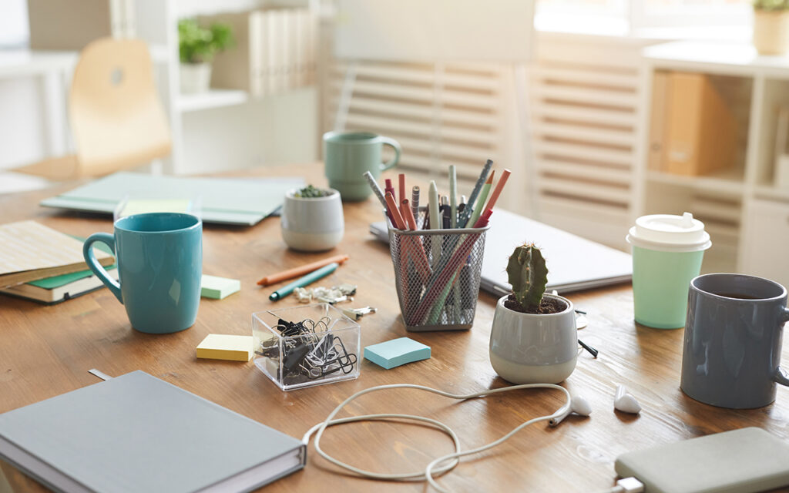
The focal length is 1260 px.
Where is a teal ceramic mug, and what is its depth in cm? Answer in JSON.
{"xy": [155, 269], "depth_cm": 109.3}
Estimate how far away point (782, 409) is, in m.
0.984
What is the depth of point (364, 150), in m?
1.538
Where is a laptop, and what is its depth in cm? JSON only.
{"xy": [557, 254], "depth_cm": 129.0}
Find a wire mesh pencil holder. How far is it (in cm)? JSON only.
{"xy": [438, 275], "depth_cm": 110.7}
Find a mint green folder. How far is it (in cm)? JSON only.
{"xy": [183, 188], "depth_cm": 153.1}
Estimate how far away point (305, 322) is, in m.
1.072
